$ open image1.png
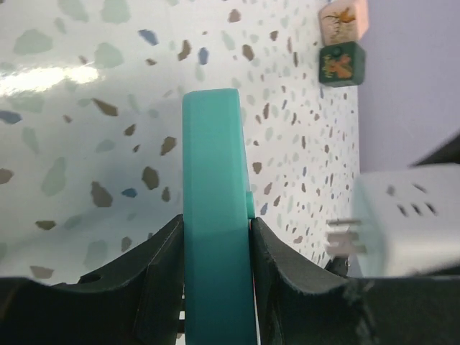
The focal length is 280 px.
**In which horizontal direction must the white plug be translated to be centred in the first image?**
left

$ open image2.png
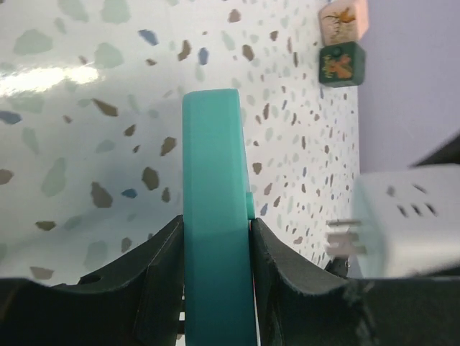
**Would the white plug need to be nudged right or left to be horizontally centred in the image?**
left

